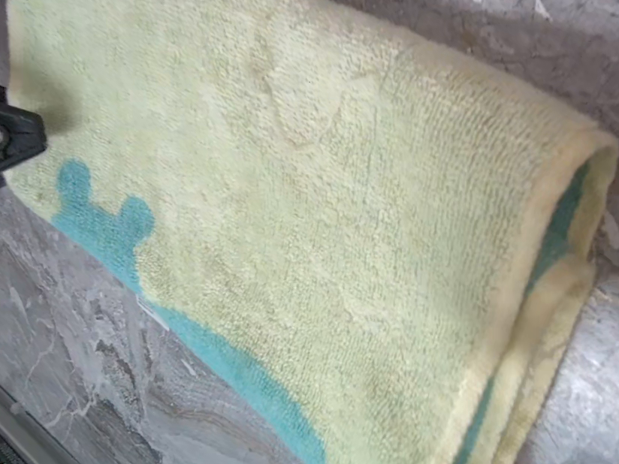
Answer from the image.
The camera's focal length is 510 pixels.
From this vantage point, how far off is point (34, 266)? Approx. 38.1 cm.
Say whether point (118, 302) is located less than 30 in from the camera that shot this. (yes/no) Yes.
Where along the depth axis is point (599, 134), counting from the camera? Approx. 9.8 cm.
